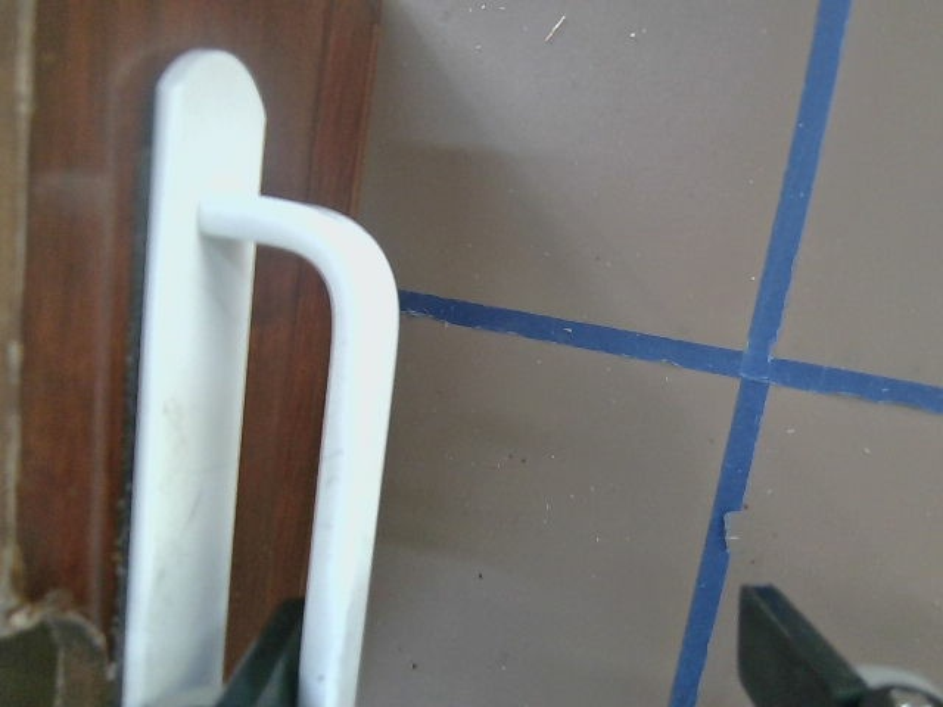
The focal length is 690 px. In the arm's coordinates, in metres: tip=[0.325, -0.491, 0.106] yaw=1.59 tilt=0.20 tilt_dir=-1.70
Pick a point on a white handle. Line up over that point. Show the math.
White handle: pixel (211, 117)
Spot straight below the gripper: (563, 483)
Offset right in the picture ≈ -0.047 m
Offset up in the picture ≈ 0.104 m
Picture right, in the arm's axes = (cos(yaw), sin(yaw)) = (cos(1.59), sin(1.59)) = (-0.019, 1.000)
Picture up, in the arm's axes = (-sin(yaw), cos(yaw)) = (-1.000, -0.019)
Move = offset right × picture right + offset up × picture up = -0.047 × (-0.019, 1.000) + 0.104 × (-1.000, -0.019) = (-0.103, -0.049) m
Goal = tip + move = (0.325, -0.491) + (-0.103, -0.049) = (0.222, -0.540) m
Distance to move = √((-0.103)² + (-0.049)²) = 0.114 m
Lined up before the move (within 0.02 m)? 0.114 ≥ 0.02, so no
